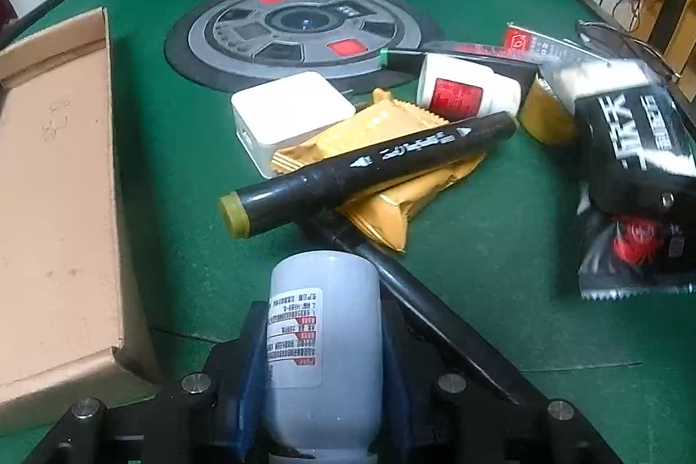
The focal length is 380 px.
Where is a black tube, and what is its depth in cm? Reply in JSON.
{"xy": [258, 208], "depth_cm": 10.9}
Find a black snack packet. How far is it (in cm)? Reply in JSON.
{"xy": [610, 249], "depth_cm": 10.9}
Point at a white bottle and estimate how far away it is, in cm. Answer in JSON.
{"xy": [323, 411], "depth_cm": 8.1}
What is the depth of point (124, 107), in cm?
20.6
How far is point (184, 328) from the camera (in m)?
0.126
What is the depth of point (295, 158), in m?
0.148
